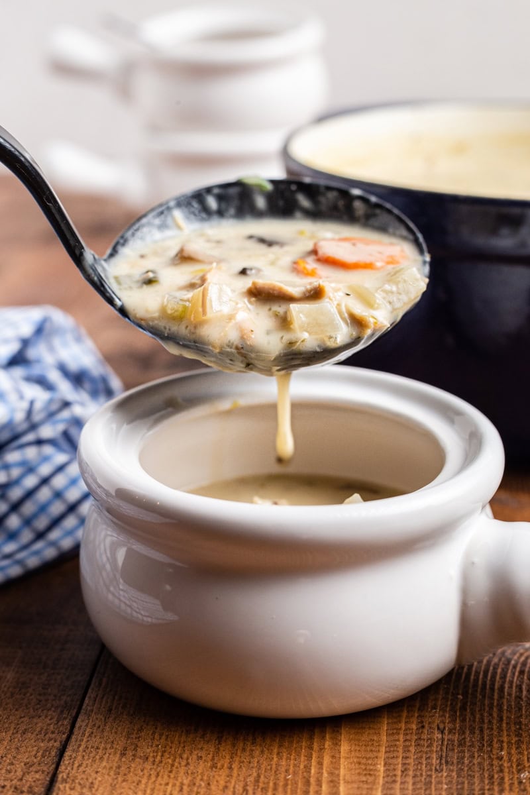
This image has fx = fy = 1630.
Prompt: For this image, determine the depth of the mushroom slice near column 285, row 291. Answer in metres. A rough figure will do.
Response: Approx. 0.44 metres.

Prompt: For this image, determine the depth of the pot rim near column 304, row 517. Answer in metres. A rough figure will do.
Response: Approx. 0.40 metres.

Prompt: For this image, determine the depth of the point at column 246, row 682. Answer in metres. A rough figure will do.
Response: Approx. 0.41 metres.

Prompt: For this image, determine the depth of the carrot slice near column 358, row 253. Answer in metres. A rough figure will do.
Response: Approx. 0.47 metres.

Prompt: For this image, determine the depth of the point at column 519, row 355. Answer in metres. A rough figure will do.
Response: Approx. 0.53 metres.

